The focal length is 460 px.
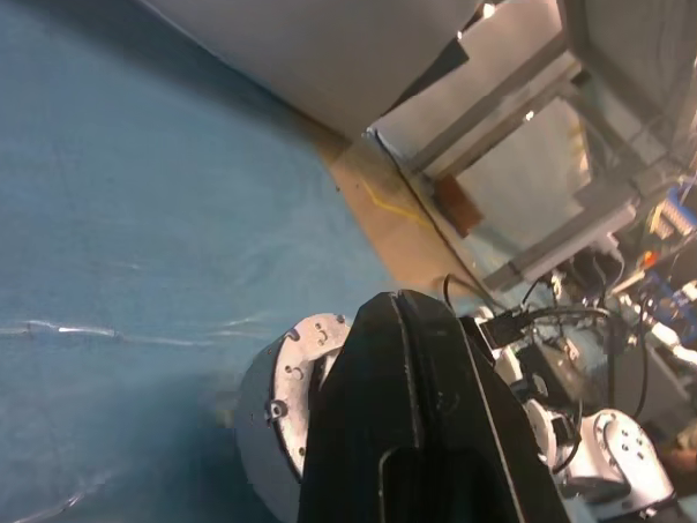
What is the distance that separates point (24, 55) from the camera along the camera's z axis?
0.29 m

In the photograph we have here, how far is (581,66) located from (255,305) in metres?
0.91

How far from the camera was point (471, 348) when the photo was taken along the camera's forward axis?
72 millimetres

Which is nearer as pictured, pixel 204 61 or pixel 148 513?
pixel 148 513

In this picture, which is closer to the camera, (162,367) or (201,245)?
(162,367)

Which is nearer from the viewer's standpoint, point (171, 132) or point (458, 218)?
point (171, 132)

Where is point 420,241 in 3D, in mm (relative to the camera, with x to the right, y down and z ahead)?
(125, -34, 789)

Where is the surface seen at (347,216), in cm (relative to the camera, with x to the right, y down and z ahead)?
(-0.1, -5.8, 58.4)

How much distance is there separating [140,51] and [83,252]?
0.29 meters

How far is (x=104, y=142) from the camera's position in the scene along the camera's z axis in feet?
0.99

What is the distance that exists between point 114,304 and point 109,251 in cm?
3.5

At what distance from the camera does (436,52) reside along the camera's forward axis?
0.74 metres

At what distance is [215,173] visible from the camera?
0.39 metres

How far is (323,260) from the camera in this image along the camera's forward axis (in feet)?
1.46

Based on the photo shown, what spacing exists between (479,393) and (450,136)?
1.12 meters

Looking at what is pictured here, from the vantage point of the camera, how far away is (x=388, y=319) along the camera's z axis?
3.11 inches

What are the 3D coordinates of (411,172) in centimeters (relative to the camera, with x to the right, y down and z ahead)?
(15.6, -22.1, 113.1)

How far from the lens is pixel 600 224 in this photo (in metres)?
0.89

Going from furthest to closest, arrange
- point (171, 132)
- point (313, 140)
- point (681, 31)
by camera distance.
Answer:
point (313, 140)
point (681, 31)
point (171, 132)

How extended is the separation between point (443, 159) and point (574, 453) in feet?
3.17

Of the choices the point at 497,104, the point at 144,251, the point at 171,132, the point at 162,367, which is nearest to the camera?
the point at 162,367

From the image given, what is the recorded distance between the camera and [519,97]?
1.03 meters

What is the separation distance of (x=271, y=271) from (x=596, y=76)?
82.9 cm
